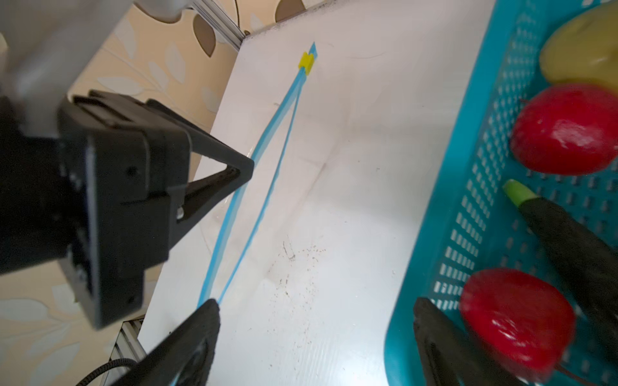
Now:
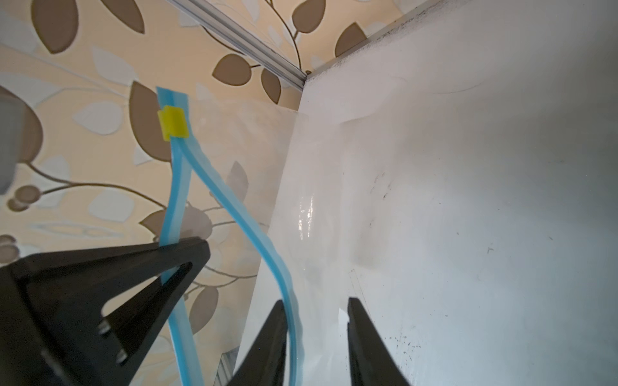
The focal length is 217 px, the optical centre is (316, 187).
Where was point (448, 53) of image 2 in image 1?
[365, 28]
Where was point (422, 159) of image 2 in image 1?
[339, 108]
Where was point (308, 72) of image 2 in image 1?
[247, 33]
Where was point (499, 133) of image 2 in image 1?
[391, 87]
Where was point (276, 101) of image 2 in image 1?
[209, 54]
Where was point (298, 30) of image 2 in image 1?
out of view
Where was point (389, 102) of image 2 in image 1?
[319, 63]
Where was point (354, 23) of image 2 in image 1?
out of view
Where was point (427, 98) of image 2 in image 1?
[348, 61]
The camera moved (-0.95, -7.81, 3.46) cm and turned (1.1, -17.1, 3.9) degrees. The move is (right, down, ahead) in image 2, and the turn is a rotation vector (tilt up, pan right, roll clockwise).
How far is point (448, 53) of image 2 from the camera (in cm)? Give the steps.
Same point in image 1: (365, 28)
Lens distortion: small, but non-square pixels can throw off triangulation
Depth ≈ 28.0 cm
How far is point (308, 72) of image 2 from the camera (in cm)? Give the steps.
Same point in image 1: (247, 33)
Lens distortion: small, but non-square pixels can throw off triangulation
Depth ≈ 61.2 cm
